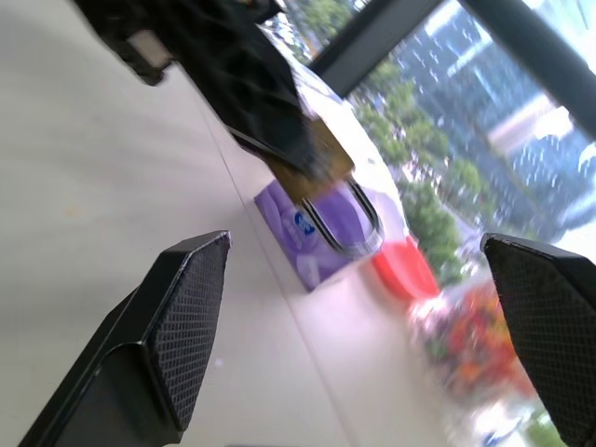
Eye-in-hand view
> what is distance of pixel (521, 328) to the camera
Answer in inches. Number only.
3.2
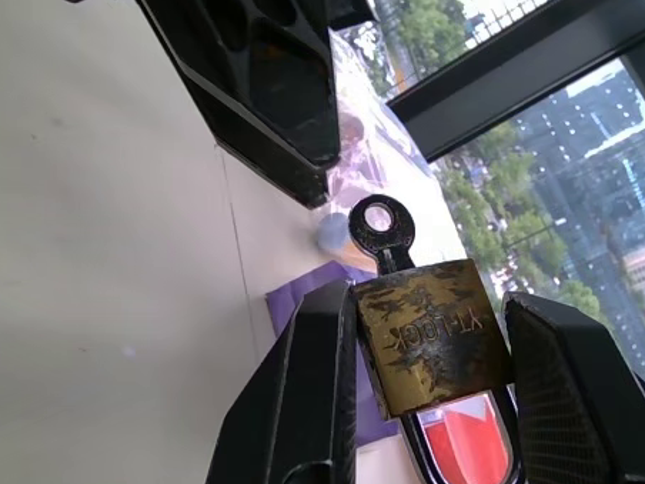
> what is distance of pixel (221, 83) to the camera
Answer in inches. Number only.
3.9
